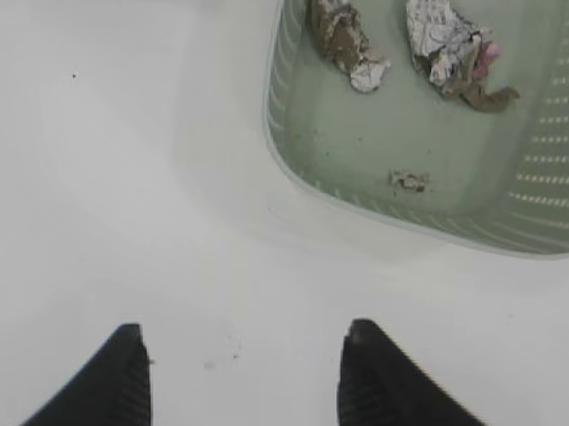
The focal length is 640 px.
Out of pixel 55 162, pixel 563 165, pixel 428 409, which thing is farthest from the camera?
pixel 55 162

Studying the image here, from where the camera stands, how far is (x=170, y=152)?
1.075 feet

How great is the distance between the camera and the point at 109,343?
10.6 centimetres

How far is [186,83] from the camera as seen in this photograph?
0.329 m

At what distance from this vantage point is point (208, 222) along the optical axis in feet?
1.077

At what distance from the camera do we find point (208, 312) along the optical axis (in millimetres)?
328

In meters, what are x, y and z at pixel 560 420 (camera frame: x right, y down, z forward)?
(0.141, 0.106, 0.340)

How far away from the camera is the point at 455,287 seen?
0.337 m

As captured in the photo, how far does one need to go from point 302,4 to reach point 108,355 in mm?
235

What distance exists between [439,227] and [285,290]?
93mm

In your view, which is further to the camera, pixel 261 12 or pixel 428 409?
pixel 261 12

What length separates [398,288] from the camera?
0.335m

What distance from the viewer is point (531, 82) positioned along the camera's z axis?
0.338m

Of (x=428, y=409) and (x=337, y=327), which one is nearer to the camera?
(x=428, y=409)

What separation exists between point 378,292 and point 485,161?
0.087 metres

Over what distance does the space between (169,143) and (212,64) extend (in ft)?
0.154

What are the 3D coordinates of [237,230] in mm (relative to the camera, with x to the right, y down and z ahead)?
(-25, 9, 329)

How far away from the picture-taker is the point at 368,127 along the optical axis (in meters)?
0.333

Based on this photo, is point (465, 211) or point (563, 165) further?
point (465, 211)

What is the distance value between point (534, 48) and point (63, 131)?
24.8cm

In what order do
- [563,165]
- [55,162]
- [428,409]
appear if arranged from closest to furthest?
[428,409] < [563,165] < [55,162]

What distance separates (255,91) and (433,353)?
164 millimetres

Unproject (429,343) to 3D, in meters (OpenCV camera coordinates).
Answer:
(0.074, 0.067, 0.336)
